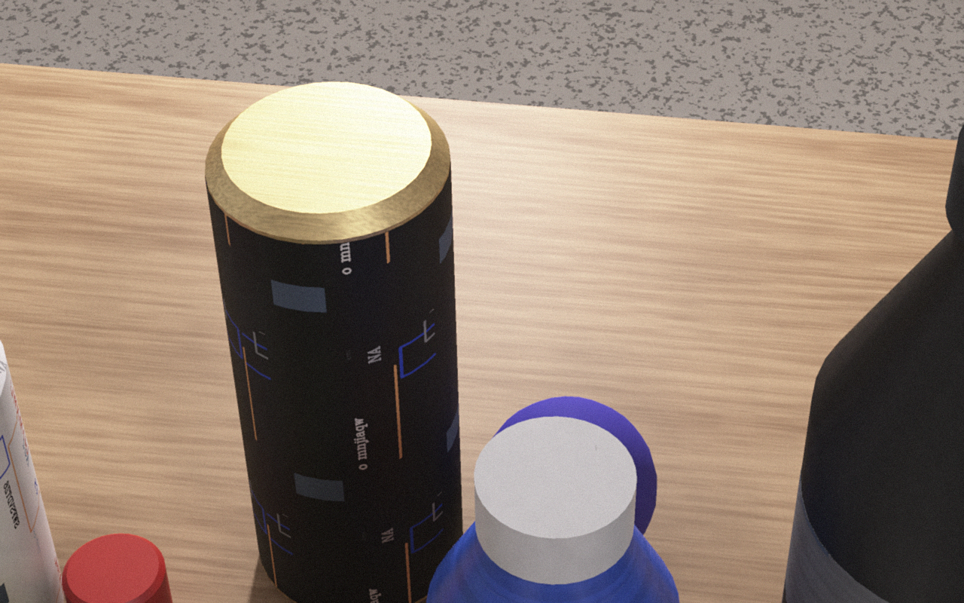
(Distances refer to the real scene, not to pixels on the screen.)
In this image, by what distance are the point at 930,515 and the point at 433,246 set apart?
0.135 m

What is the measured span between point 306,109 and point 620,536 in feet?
0.419

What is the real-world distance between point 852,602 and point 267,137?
0.525ft

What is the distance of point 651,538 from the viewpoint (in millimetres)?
511

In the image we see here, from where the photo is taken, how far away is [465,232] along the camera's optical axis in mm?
601

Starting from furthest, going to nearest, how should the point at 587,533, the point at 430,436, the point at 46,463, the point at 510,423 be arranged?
the point at 46,463
the point at 510,423
the point at 430,436
the point at 587,533

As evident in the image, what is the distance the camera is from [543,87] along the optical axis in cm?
186.7

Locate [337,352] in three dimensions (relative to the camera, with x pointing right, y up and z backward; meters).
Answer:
(-0.032, -0.011, -0.424)

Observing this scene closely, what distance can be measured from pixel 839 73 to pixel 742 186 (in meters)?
1.301

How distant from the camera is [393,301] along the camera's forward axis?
419mm

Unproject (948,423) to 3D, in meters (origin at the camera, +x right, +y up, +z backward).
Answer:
(0.077, -0.020, -0.323)

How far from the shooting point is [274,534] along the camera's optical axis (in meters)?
0.478

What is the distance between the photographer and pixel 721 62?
6.205ft

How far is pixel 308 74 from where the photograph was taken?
1887 mm

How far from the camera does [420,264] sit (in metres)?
0.418

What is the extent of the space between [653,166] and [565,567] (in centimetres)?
28.7

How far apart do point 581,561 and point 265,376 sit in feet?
0.362

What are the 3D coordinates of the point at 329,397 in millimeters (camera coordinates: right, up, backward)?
(-34, -21, -433)

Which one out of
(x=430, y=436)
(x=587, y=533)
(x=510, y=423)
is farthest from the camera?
(x=510, y=423)

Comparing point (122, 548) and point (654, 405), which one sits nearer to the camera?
point (122, 548)

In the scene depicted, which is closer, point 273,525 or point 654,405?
point 273,525

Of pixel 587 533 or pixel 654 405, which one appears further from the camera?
pixel 654 405

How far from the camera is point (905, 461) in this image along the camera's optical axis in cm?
32.9
